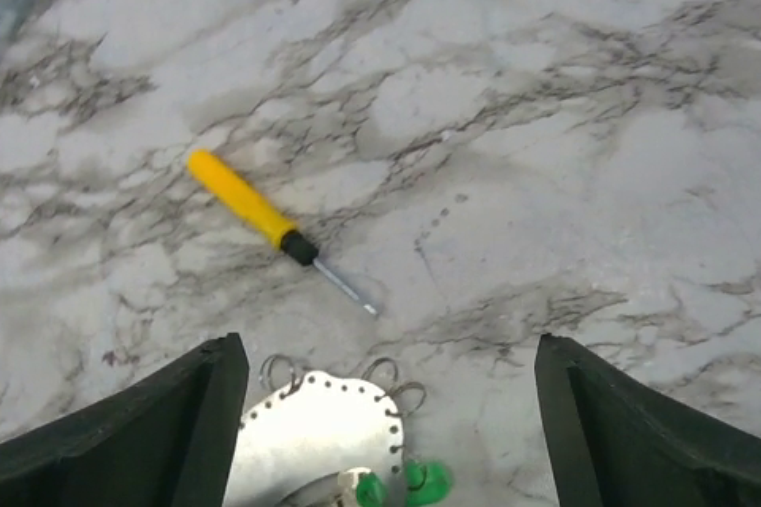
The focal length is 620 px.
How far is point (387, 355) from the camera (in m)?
0.33
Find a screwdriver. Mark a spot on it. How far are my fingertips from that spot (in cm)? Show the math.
Where the fingertips would meet: at (387, 355), depth ≈ 14.9 cm
Screwdriver: at (211, 173), depth ≈ 35.4 cm
Forward = object depth - fingertip depth = 35.4 - 14.9 = 20.5 cm
Right of the fingertips ≈ -10.9 cm
Down from the fingertips ≈ -7.7 cm
Distance = √(forward² + right² + down²) = √(20.5² + (-10.9)² + (-7.7)²) = 24.5 cm
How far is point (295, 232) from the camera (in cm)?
34.1
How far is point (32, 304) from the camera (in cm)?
38.0
